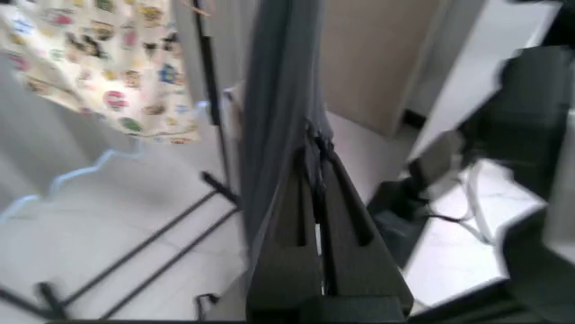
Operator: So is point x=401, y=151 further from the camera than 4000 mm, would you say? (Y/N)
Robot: N
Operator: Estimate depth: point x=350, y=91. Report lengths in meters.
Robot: The camera is 1.677 m from point x=350, y=91.
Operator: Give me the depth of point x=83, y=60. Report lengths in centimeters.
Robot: About 61.8 cm.
